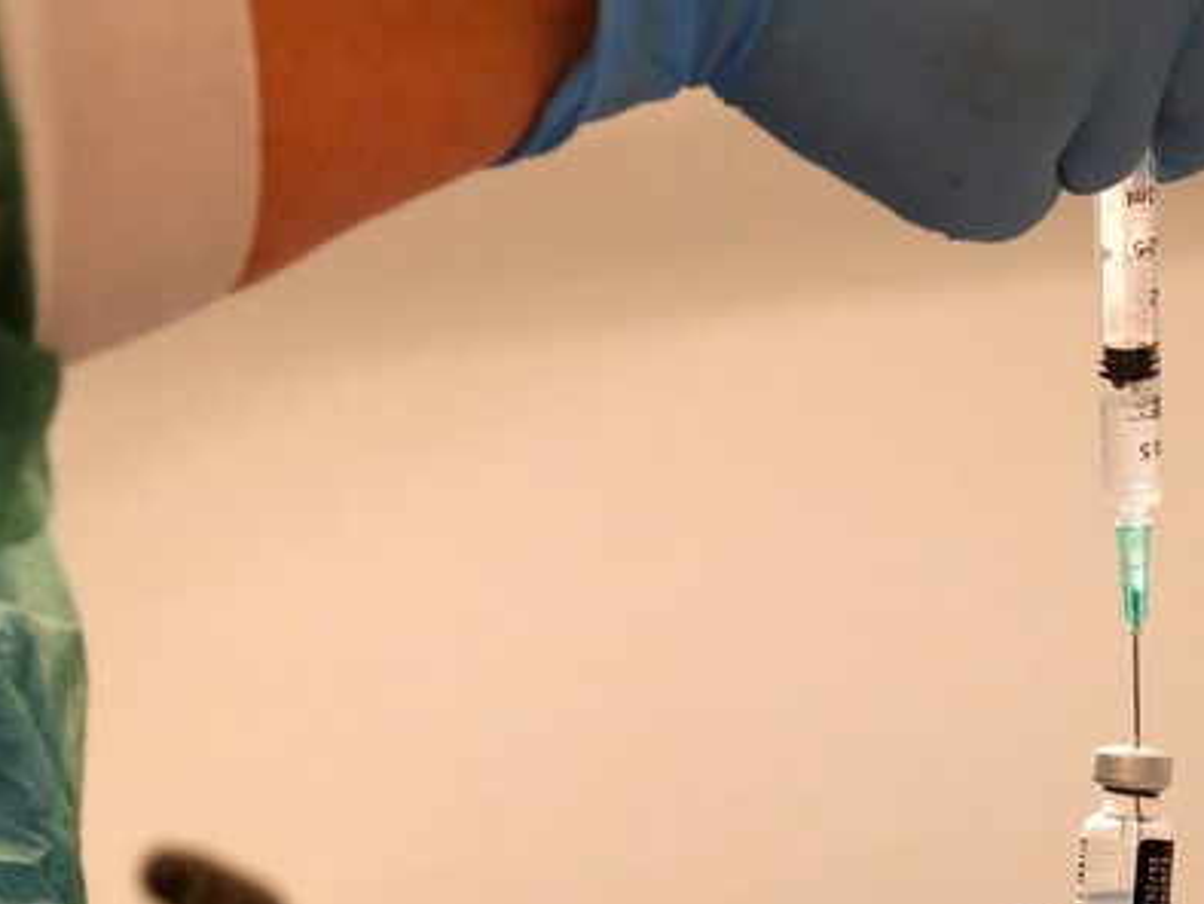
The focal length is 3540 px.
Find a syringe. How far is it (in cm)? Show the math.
Location: (1129, 377)
Opposite edges: (1135, 633), (1147, 157)
Apparent span = sqrt((1147 - 1135)^2 + (633 - 157)^2) = 476 px
Actual span ≈ 8.0 cm
Distance = focal length * actual span / apparent span = 3540 * 8.0 / 476 = 59.5 cm
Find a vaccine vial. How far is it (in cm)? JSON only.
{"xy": [1126, 850], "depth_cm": 57.8}
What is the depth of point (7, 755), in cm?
61.5
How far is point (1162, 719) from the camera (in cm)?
77.6
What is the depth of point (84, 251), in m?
0.455
